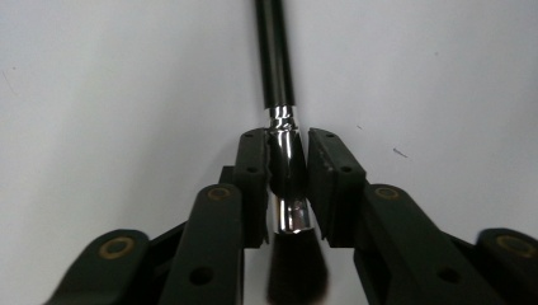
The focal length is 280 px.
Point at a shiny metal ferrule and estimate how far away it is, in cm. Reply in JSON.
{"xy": [286, 155], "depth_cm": 9.1}
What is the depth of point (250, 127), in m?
0.109
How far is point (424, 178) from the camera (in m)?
0.110
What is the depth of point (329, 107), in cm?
10.9
